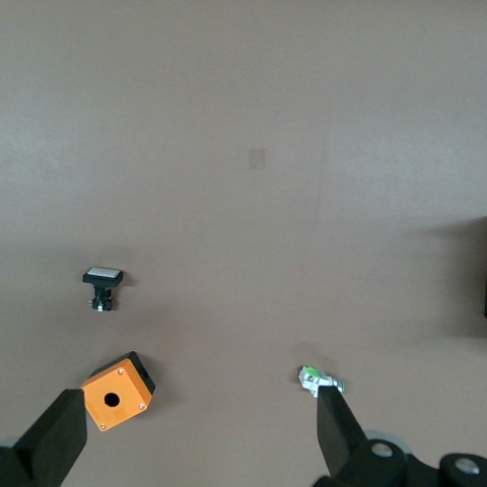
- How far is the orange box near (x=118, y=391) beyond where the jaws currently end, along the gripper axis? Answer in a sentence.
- The approach-axis offset between the TCP and the orange box near (x=118, y=391) is 36.5 centimetres.
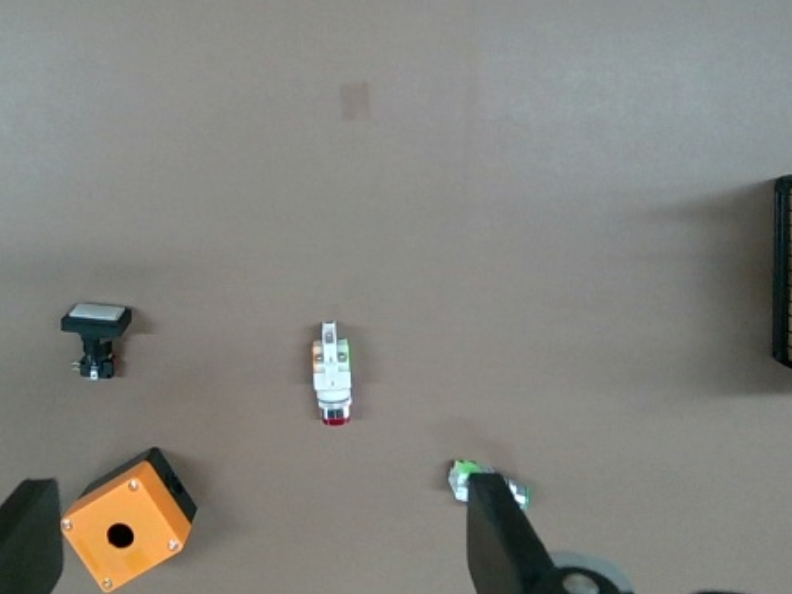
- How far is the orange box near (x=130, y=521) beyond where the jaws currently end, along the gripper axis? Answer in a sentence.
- The approach-axis offset between the TCP and the orange box near (x=130, y=521) is 36.1 centimetres.
